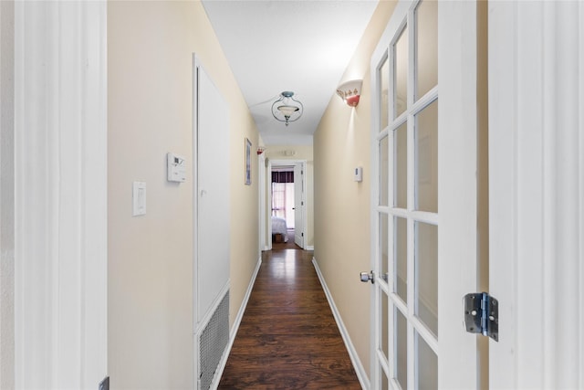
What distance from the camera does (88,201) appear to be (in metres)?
0.50

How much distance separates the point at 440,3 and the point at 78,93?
2.74 feet

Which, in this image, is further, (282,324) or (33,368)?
(282,324)

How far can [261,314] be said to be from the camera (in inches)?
110

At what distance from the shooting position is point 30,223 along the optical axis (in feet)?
1.50

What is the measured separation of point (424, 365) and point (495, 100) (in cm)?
81

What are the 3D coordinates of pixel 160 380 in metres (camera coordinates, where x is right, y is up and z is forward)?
(-0.51, -0.72, 1.06)

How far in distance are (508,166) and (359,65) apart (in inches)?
65.3

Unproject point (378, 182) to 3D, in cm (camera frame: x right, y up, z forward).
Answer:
(41, 6, 132)

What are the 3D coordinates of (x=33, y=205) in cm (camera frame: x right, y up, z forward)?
(-43, -2, 46)

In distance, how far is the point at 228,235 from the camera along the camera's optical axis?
2.21 metres

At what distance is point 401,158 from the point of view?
3.48 ft

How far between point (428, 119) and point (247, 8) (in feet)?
4.35

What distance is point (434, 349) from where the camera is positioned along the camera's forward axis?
0.79 meters

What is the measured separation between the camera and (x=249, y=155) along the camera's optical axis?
11.3ft

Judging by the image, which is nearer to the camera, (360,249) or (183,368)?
(183,368)

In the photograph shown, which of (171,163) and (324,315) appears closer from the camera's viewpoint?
(171,163)

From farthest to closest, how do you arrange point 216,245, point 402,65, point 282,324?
1. point 282,324
2. point 216,245
3. point 402,65

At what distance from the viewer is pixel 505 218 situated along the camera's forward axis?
503mm

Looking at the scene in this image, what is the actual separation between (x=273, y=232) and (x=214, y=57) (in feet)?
17.8

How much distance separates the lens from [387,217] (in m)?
1.19

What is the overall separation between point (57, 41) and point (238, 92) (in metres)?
2.41

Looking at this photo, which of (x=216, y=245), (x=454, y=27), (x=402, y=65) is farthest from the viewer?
(x=216, y=245)
